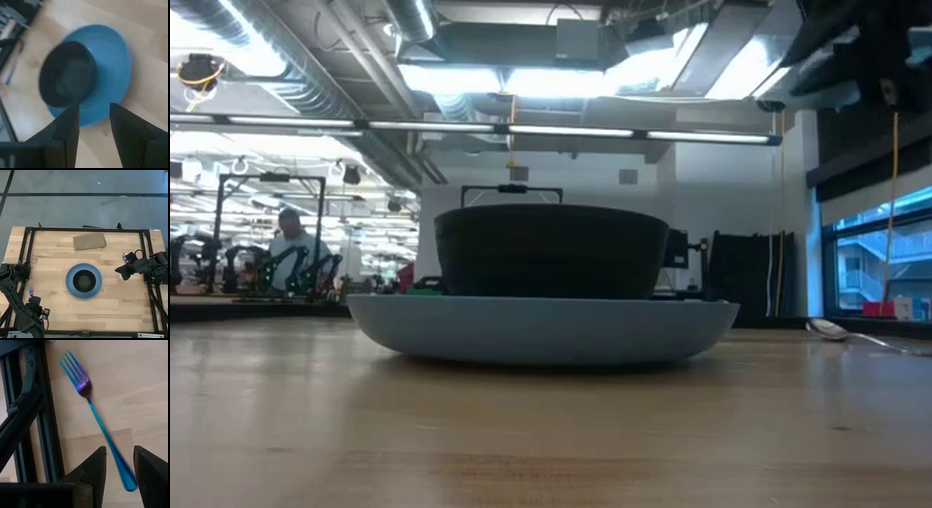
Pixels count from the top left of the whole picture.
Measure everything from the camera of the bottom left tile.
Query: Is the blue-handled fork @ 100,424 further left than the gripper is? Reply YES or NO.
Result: YES.
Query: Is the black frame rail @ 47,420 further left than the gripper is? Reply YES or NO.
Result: YES.
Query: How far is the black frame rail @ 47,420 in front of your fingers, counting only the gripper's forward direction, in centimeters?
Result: Approximately 11.1 cm.
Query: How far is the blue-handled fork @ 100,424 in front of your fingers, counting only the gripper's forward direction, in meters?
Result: Approximately 0.101 m.
